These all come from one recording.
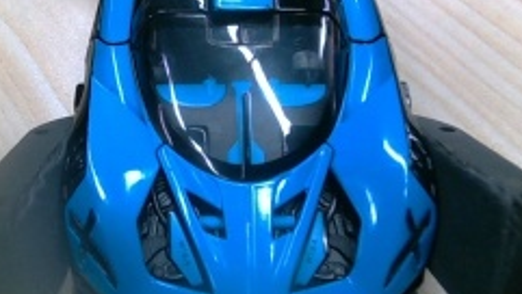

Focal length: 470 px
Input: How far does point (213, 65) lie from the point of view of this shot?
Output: About 0.090 meters.
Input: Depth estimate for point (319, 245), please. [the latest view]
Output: About 0.083 meters.
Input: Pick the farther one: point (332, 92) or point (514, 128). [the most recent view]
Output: Point (514, 128).
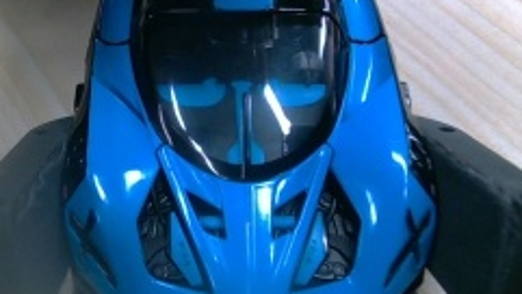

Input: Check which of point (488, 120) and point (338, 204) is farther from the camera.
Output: Point (488, 120).
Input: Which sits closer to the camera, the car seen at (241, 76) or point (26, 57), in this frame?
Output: The car seen at (241, 76).
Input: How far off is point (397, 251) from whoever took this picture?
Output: About 0.082 meters.
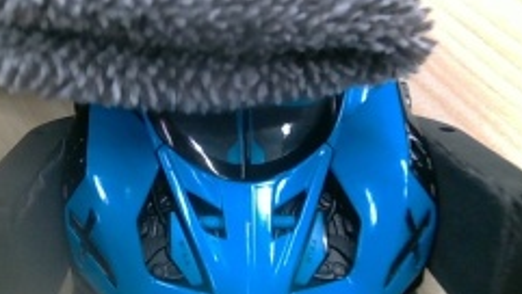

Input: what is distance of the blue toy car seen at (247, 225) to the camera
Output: About 0.074 meters.
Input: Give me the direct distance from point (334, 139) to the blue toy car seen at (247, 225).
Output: About 0.019 meters.
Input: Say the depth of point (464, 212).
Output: About 0.076 meters.
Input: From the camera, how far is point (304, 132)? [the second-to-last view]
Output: About 0.087 meters.
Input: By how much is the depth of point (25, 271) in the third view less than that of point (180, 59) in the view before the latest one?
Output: 0.022 meters.
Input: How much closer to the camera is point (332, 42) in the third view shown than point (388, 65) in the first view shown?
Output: 0.020 meters.
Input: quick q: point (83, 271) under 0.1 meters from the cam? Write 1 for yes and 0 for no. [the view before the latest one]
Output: 1
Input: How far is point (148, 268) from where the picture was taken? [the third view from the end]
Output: About 0.079 meters.
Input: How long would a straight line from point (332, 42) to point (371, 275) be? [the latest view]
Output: About 0.034 meters.
